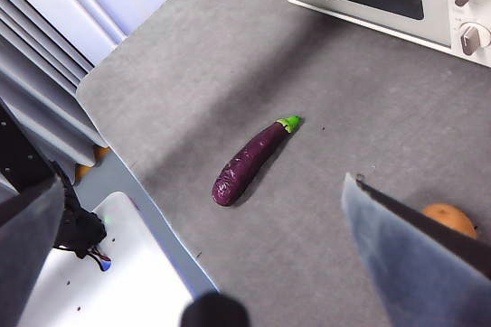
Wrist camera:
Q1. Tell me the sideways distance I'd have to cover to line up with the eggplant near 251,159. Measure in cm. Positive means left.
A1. -6.0

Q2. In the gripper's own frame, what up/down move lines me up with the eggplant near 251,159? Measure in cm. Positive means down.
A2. 19.5

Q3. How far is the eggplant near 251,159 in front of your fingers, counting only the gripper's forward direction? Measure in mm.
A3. 382

